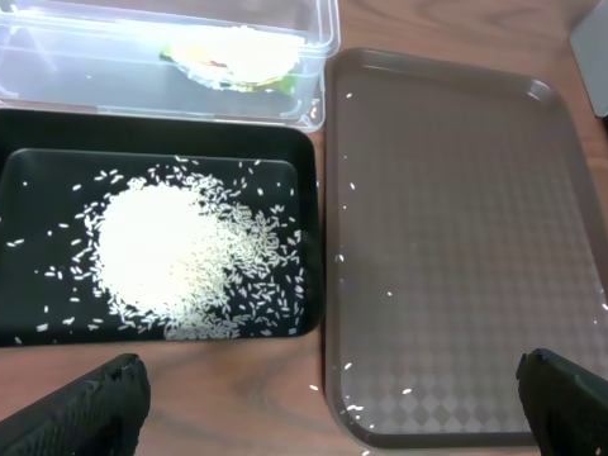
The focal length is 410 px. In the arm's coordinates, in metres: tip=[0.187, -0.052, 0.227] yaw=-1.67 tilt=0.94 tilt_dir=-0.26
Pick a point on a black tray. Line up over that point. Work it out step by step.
Black tray: pixel (44, 150)
Where the gripper would land: (258, 413)
Error right in the picture ≈ -0.202 m
Error up in the picture ≈ 0.204 m
Picture right, in the arm's axes = (cos(yaw), sin(yaw)) = (cos(-1.67), sin(-1.67)) = (-0.099, -0.995)
Picture up, in the arm's axes = (-sin(yaw), cos(yaw)) = (0.995, -0.099)
Move = error right · picture right + error up · picture up = -0.202 · (-0.099, -0.995) + 0.204 · (0.995, -0.099) = (0.223, 0.181) m
Target = tip + move = (0.187, -0.052) + (0.223, 0.181) = (0.410, 0.129) m
Distance to move = √(0.223² + 0.181²) = 0.287 m
Lined up before the move (within 0.02 m)? 0.287 ≥ 0.02, so no
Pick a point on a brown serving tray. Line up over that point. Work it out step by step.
Brown serving tray: pixel (475, 280)
Where the gripper would land: (258, 413)
Error right in the picture ≈ 0.189 m
Error up in the picture ≈ 0.117 m
Picture right, in the arm's axes = (cos(yaw), sin(yaw)) = (cos(-1.67), sin(-1.67)) = (-0.099, -0.995)
Picture up, in the arm's axes = (-sin(yaw), cos(yaw)) = (0.995, -0.099)
Move = error right · picture right + error up · picture up = 0.189 · (-0.099, -0.995) + 0.117 · (0.995, -0.099) = (0.098, -0.200) m
Target = tip + move = (0.187, -0.052) + (0.098, -0.200) = (0.285, -0.252) m
Distance to move = √(0.098² + (-0.200)²) = 0.223 m
Lined up before the move (within 0.02 m)? 0.223 ≥ 0.02, so no
